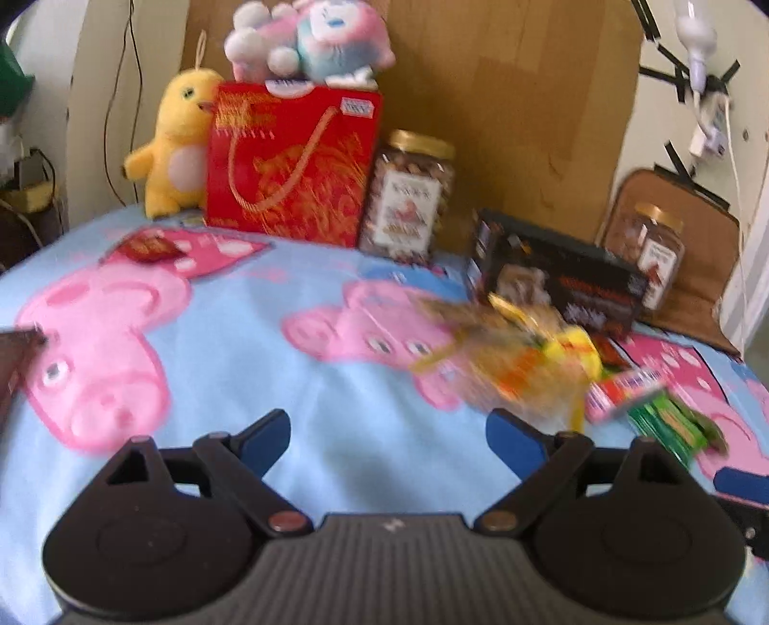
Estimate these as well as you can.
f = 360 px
Tell me if the gold-lidded nut jar near 412,176 would slide into a 5 centimeters opening without touching the sides. no
For my depth test, please say which of the black box near 527,263 and the gold-lidded nut jar near 412,176 is the farther object. the gold-lidded nut jar
Estimate how far from the lens the red gift box near 289,148 is. 36.1 centimeters
